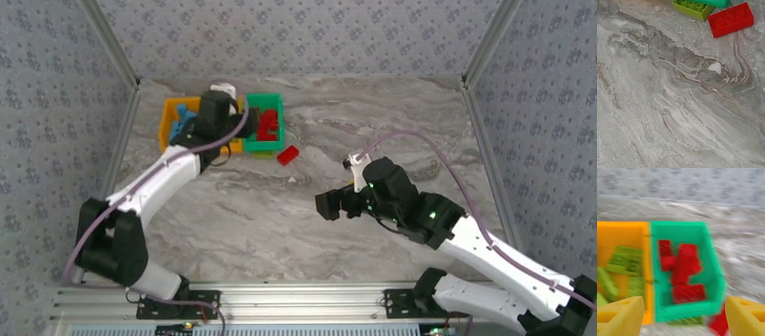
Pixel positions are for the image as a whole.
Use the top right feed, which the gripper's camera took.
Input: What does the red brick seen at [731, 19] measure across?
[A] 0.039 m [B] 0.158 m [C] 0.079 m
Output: A
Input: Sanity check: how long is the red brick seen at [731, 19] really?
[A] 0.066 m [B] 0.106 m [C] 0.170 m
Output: A
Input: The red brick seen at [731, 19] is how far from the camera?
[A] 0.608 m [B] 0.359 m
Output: B
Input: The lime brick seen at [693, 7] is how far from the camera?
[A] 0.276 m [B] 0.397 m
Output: B
